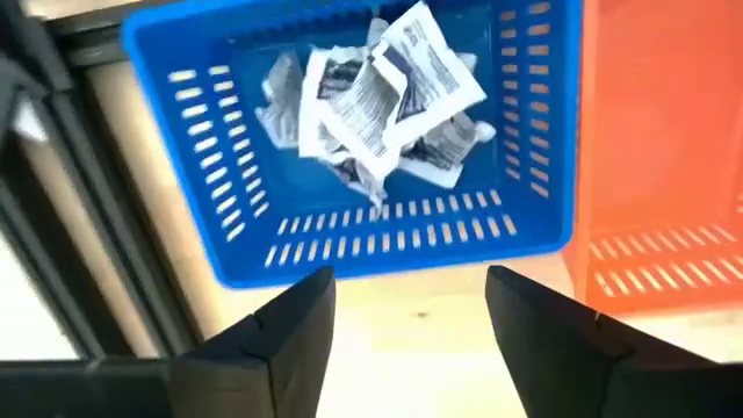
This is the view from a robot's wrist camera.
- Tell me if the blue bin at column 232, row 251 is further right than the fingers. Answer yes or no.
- no
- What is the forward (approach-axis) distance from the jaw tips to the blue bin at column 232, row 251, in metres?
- approx. 0.054 metres
